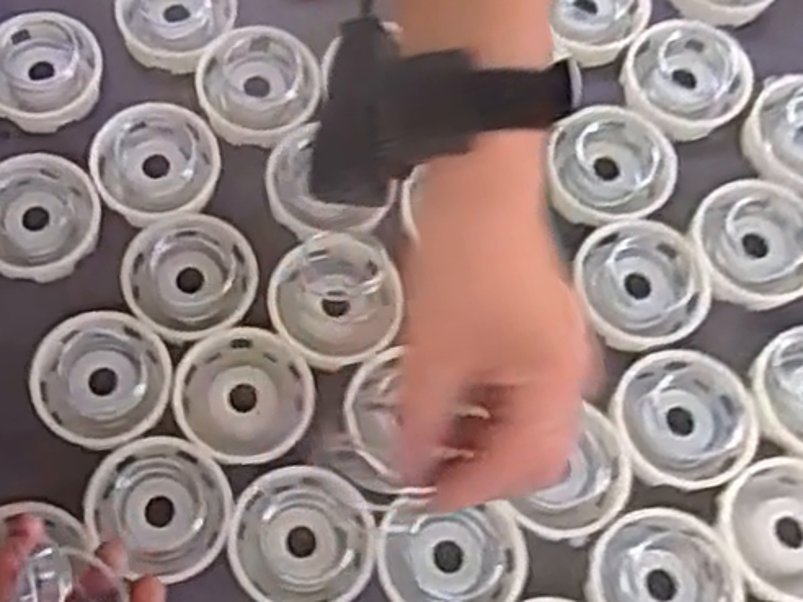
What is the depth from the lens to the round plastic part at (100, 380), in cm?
49.9
